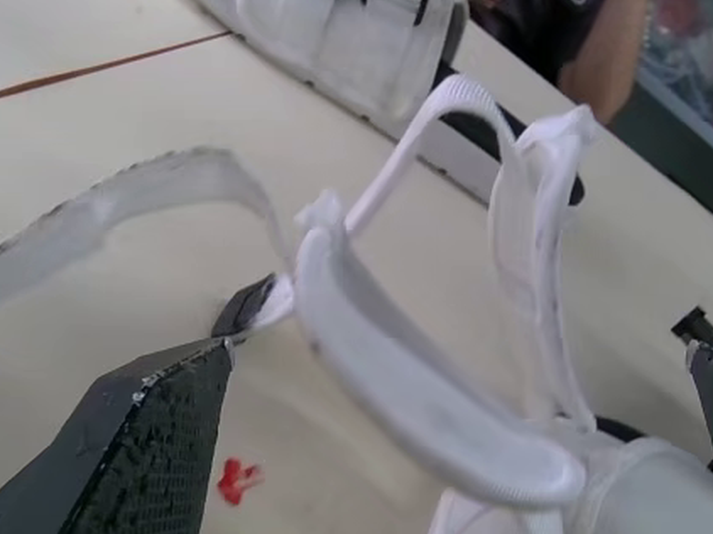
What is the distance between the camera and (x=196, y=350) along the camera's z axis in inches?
3.59

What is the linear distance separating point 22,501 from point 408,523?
12.1cm

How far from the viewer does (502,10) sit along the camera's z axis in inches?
35.56

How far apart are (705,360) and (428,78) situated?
0.824 feet

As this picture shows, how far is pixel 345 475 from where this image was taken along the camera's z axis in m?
0.164

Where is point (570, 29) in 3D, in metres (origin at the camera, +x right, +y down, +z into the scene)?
(0.290, -0.321, 0.902)

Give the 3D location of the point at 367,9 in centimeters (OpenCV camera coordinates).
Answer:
(0.6, -12.0, 32.0)

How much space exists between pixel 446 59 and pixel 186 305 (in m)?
0.224

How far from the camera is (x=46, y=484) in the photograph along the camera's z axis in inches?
2.43

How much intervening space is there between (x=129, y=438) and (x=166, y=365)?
0.050 ft

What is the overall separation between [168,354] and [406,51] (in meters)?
0.263

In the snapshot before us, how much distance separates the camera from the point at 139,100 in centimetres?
23.3

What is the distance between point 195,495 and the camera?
8.3cm

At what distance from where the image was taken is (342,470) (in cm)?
16.5

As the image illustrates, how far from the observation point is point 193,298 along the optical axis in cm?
17.7

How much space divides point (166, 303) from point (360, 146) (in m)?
0.152

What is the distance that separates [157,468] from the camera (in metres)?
0.072

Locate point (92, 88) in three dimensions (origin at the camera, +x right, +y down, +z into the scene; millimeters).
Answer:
(-85, -57, 224)
